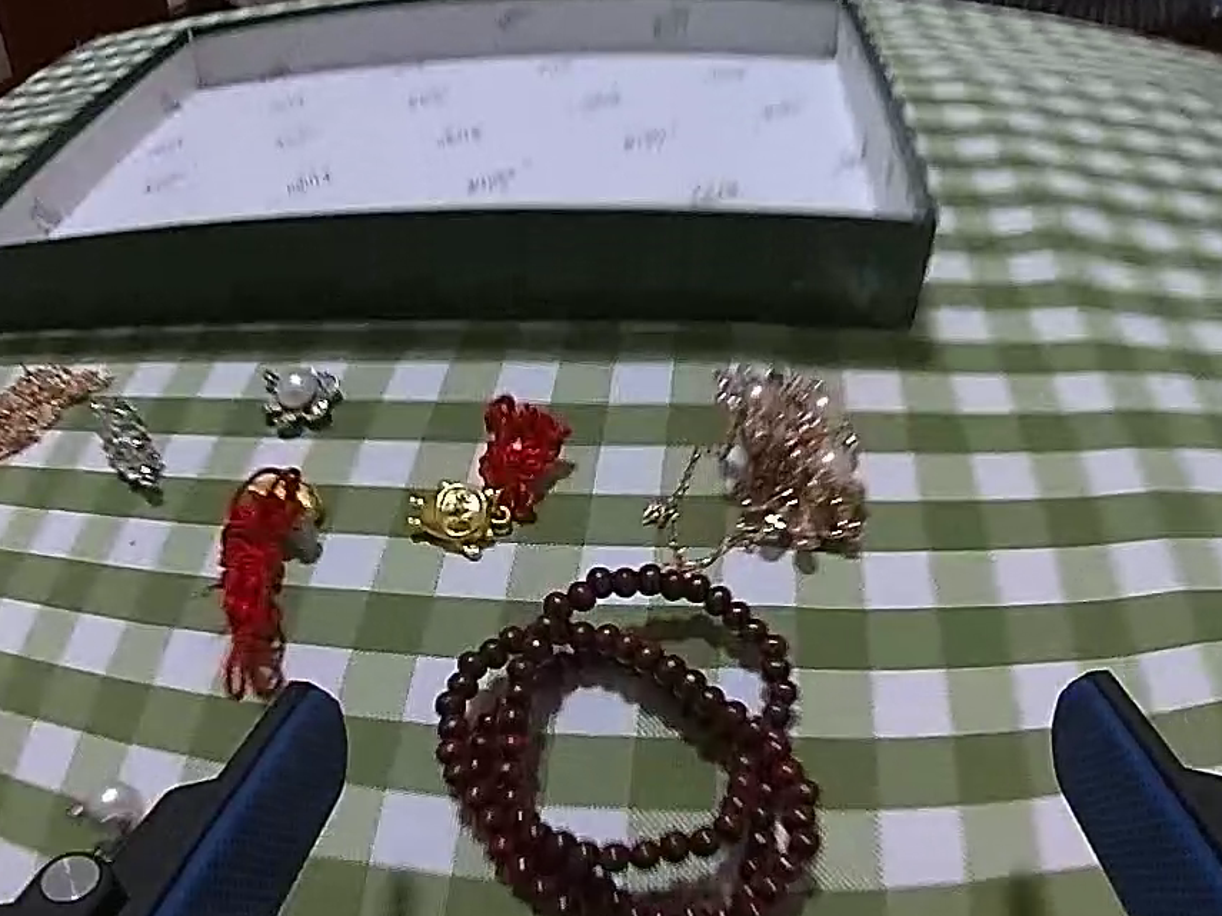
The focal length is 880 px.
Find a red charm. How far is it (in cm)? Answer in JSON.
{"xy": [526, 439], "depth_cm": 18.9}
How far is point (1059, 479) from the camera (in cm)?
19.6
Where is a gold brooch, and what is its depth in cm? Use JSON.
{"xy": [455, 516], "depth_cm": 18.0}
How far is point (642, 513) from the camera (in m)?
0.19
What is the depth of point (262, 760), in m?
0.09
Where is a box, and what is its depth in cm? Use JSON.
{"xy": [470, 156], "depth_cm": 30.2}
